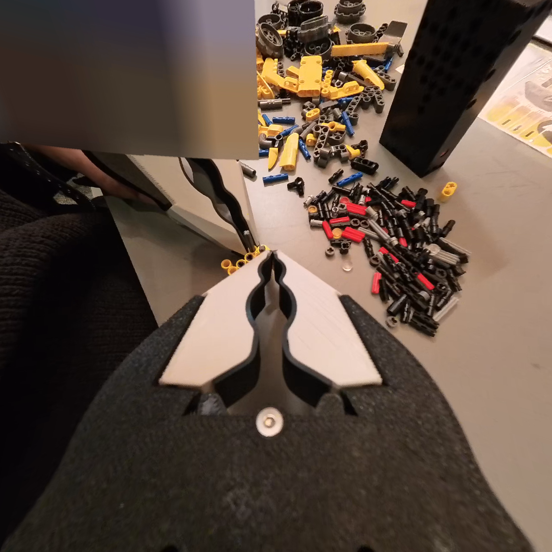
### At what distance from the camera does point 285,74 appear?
~27.6 cm.

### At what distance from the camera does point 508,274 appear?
~16.5 cm.

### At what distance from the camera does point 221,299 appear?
~9.4 cm.

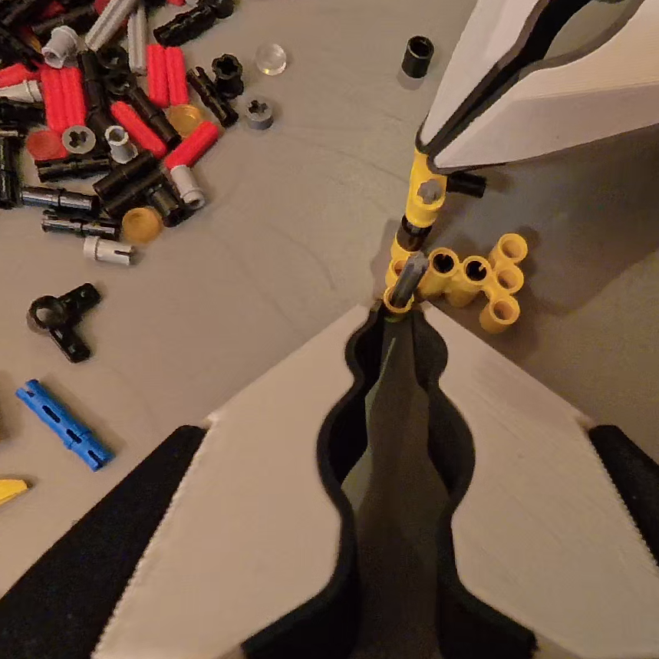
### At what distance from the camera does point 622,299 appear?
~16.3 cm.

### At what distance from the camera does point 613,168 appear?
~17.5 cm.

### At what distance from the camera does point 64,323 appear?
~14.2 cm.

